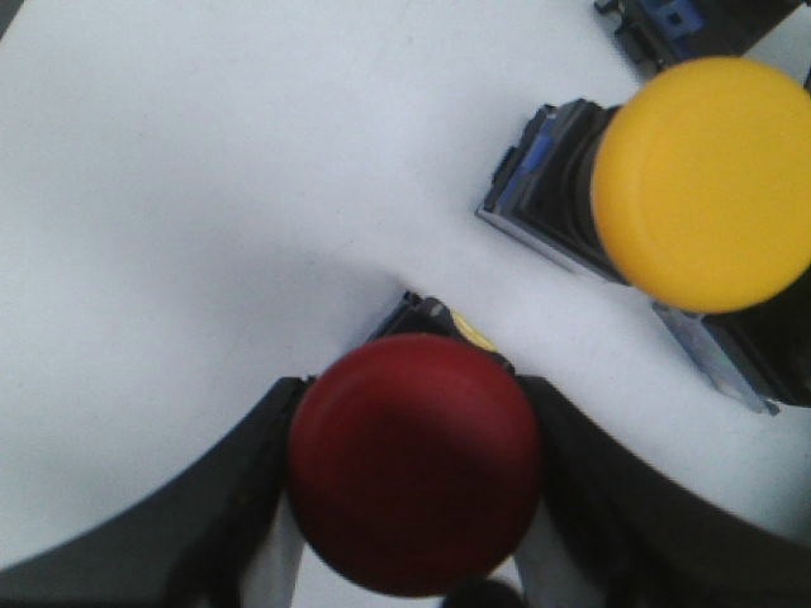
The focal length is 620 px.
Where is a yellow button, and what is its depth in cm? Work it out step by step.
Location: (702, 176)
Edge pixels: (701, 60), (701, 310)
Size in pixels = 310 − 60 = 250 px
Actual size ≈ 3.7 cm
Distance from the camera = focal length × actual size ÷ size in pixels = 620 × 3.7 ÷ 250 = 9.2 cm
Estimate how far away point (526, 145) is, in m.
0.147
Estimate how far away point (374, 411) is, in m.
0.093
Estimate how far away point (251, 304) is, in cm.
16.0
